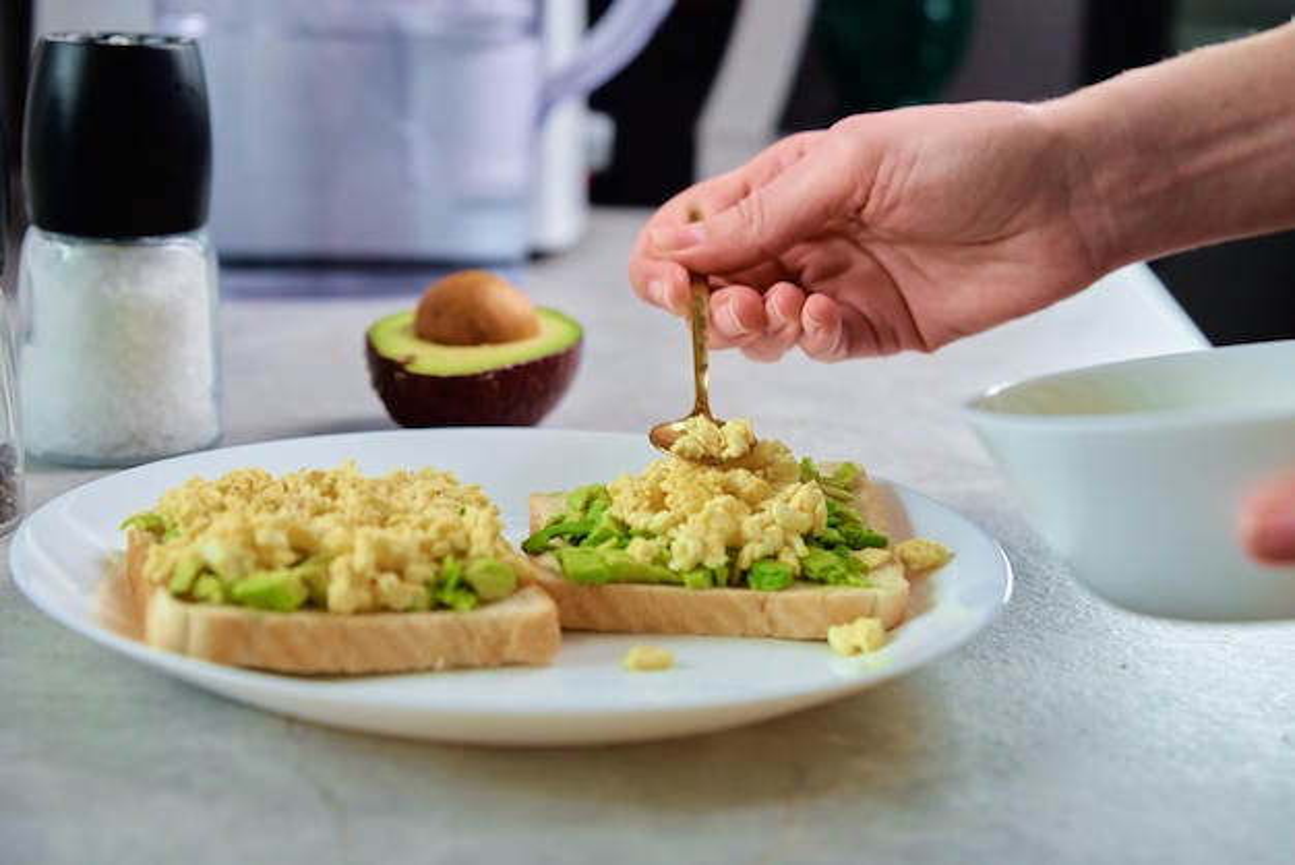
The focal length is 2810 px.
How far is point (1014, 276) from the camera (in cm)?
89.5
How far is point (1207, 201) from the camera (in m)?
0.846
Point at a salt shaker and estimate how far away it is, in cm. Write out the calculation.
Pixel: (118, 253)
Opposite edges: (114, 34), (118, 464)
Size in the image = sqrt((118 - 114)^2 + (464 - 34)^2) = 430 px
Actual size ≈ 13.3 cm
Distance from the camera = focal length * actual size / size in the image = 2810 * 13.3 / 430 = 86.9 cm
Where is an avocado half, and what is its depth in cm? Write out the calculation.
Pixel: (472, 373)
Opposite edges: (369, 375), (576, 369)
Size in the image = sqrt((576 - 369)^2 + (375 - 369)^2) = 207 px
Actual size ≈ 6.8 cm
Distance from the camera = focal length * actual size / size in the image = 2810 * 6.8 / 207 = 92.3 cm
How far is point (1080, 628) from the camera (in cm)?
76.1
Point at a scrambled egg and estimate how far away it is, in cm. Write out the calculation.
Pixel: (336, 528)
Opposite edges: (158, 512), (501, 532)
Size in the image = sqrt((501 - 158)^2 + (532 - 512)^2) = 344 px
Actual size ≈ 8.5 cm
Distance from the camera = focal length * actual size / size in the image = 2810 * 8.5 / 344 = 69.4 cm
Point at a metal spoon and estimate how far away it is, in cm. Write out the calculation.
Pixel: (700, 381)
Opposite edges: (687, 458), (702, 276)
Size in the image = sqrt((702 - 687)^2 + (458 - 276)^2) = 183 px
Actual size ≈ 5.4 cm
Distance from the camera = focal length * actual size / size in the image = 2810 * 5.4 / 183 = 82.9 cm
